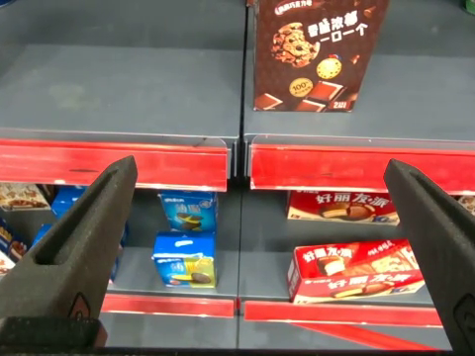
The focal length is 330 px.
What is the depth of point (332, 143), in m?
0.294
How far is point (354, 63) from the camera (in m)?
0.275
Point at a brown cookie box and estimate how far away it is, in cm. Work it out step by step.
Location: (322, 54)
Edge pixels: (254, 56), (371, 56)
Size in the image = 371 - 254 = 117 px
Physical size ≈ 9.8 cm
Depth = focal length × physical size / size in the image = 330 × 9.8 / 117 = 27.6 cm
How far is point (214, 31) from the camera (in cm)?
39.9
